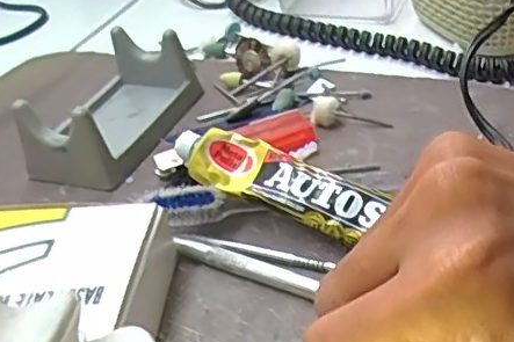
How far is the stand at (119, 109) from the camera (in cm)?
34.8
